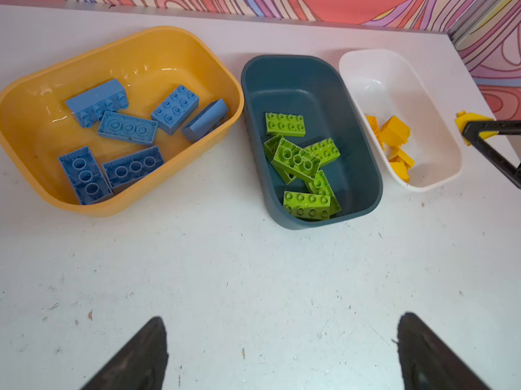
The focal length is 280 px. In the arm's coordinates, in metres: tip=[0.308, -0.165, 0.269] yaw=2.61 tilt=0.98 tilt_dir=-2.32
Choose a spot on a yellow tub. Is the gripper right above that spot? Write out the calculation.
Yellow tub: pixel (160, 59)
Spot straight below the gripper: (205, 333)
Gap right in the picture: about -0.102 m
Gap up in the picture: about 0.327 m
Picture right, in the arm's axes = (cos(yaw), sin(yaw)) = (cos(2.61), sin(2.61)) = (-0.862, 0.507)
Picture up, in the arm's axes = (-sin(yaw), cos(yaw)) = (-0.507, -0.862)
Move = gap right * picture right + gap up * picture up = -0.102 * (-0.862, 0.507) + 0.327 * (-0.507, -0.862) = (-0.078, -0.334) m
Target = tip + move = (0.308, -0.165) + (-0.078, -0.334) = (0.230, -0.499) m
Distance to move = sqrt((-0.078)^2 + (-0.334)^2) = 0.343 m
Lined up (within 0.02 m)? 0.343 >= 0.02, so no
